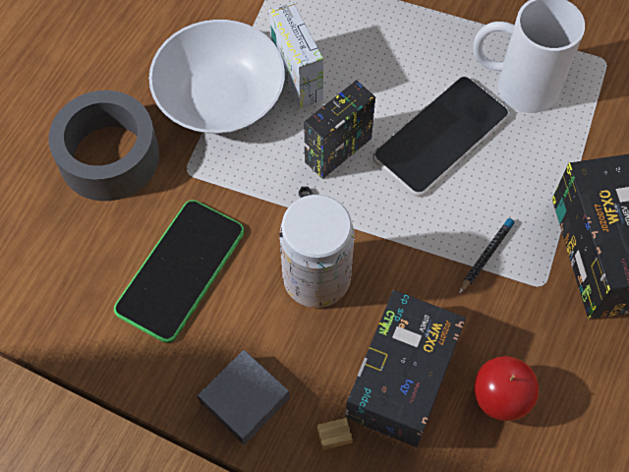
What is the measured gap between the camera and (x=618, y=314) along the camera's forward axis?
0.983m

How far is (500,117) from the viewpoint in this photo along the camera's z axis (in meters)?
1.075

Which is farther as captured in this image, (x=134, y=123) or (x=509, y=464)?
(x=134, y=123)

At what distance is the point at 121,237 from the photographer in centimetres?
102.3

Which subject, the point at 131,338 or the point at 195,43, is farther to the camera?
the point at 195,43

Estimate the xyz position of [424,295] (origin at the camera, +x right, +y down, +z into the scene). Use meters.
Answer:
(0.110, 0.060, 0.995)

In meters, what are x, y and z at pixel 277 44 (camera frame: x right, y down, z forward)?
(-0.040, -0.208, 1.074)

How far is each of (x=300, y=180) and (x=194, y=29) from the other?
0.210 meters

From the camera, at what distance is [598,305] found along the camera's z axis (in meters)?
0.948

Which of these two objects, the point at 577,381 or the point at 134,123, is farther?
the point at 134,123

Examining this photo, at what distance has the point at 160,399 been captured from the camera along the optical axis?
94.9 cm

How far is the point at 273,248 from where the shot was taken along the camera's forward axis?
40.06 inches

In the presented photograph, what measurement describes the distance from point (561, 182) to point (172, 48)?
1.449 ft

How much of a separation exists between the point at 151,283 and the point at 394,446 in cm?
28.9

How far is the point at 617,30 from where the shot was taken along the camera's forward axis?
1.135 m

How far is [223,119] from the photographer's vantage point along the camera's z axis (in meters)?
1.078

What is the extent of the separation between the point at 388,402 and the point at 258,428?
130mm
